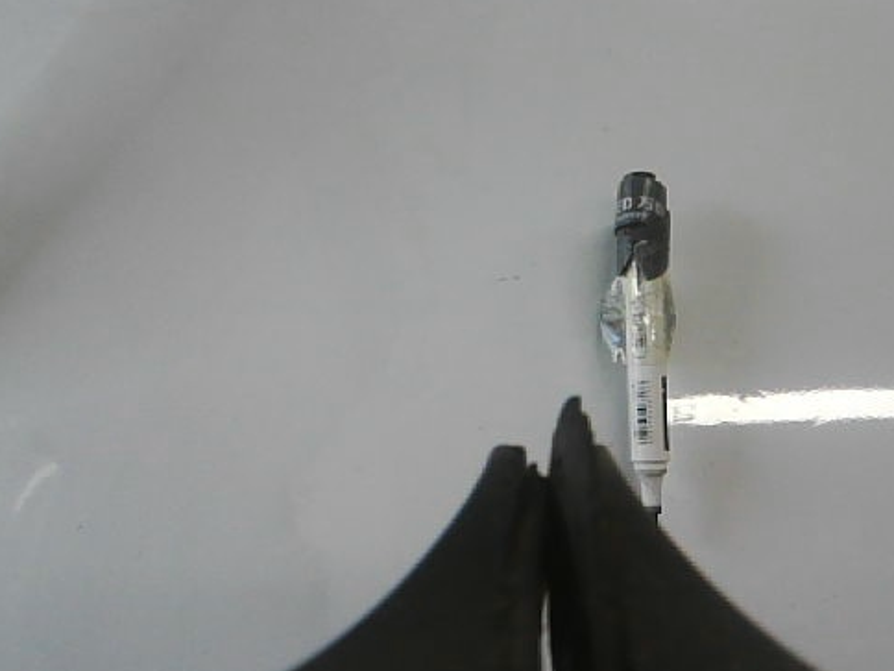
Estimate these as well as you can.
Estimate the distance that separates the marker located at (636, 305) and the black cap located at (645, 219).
My estimate is 33mm.
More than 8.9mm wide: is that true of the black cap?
Yep.
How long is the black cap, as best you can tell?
About 37mm.
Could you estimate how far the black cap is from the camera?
Depth: 342mm.
